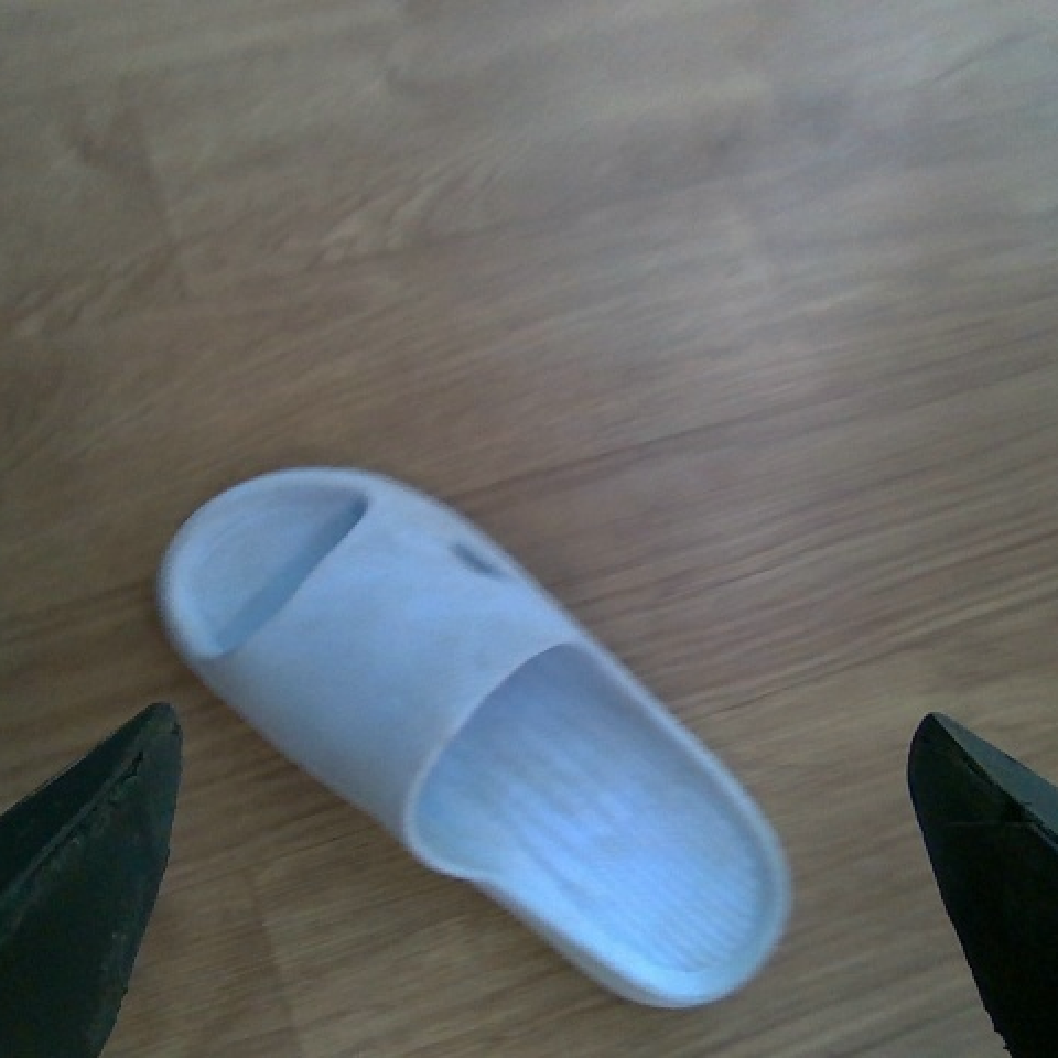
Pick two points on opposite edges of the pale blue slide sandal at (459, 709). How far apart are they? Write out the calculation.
True size: about 25.7 cm
Opposite edges: (214, 499), (760, 966)
Size in pixels = sqrt((760 - 214)^2 + (966 - 499)^2) = 718 px
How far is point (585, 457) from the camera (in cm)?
37.9
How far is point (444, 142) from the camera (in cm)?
41.8
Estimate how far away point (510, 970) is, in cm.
31.0
